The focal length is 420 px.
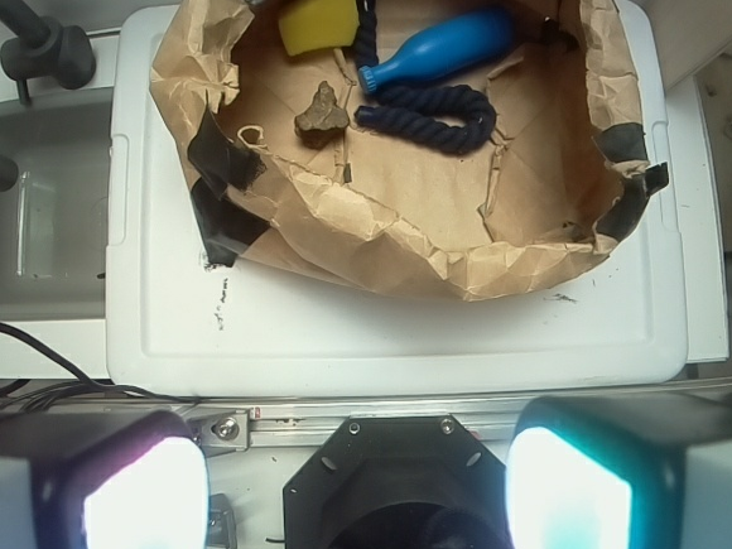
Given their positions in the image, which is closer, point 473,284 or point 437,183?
point 473,284

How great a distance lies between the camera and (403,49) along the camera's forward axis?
27.7 cm

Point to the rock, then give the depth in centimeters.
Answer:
(318, 112), 26.9 centimeters

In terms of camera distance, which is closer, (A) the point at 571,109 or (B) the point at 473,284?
(B) the point at 473,284

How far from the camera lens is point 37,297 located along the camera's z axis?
11.24 inches

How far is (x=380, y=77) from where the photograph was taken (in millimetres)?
277

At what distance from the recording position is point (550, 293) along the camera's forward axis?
11.40 inches

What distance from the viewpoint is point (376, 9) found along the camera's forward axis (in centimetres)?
29.6

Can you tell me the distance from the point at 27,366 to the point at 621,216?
0.39 m

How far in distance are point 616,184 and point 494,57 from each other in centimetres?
15.1

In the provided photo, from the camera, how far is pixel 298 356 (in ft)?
0.92

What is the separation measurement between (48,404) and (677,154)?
0.50 meters

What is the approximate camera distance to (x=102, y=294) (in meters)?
0.29

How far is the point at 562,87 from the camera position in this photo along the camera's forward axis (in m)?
0.29

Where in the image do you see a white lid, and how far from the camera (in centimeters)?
(403, 338), 28.3 centimeters

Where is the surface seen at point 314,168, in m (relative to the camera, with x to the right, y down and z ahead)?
(-0.036, -0.074, 0.292)

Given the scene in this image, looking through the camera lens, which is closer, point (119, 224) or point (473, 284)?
point (473, 284)

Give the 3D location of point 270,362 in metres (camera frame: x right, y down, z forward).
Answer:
(-0.065, 0.060, 0.279)

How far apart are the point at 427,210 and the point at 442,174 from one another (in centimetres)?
2.8
